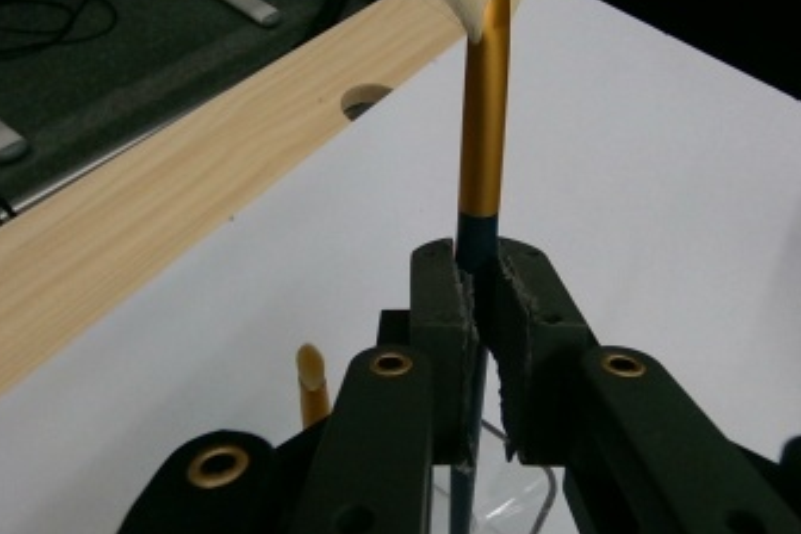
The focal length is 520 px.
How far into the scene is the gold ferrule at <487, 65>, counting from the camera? Roughly 3.4 in.
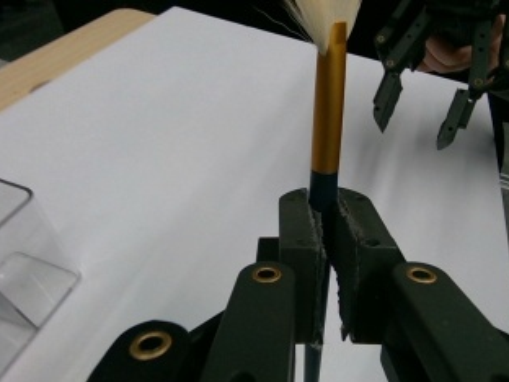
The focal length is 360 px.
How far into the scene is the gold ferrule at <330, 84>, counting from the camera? Roughly 3.4 in.
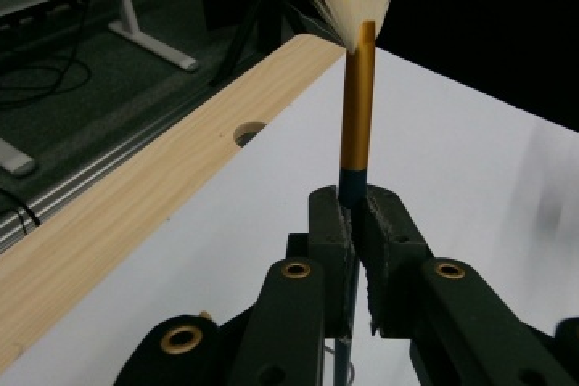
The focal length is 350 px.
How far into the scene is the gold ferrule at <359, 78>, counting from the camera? Roughly 3.4 in.
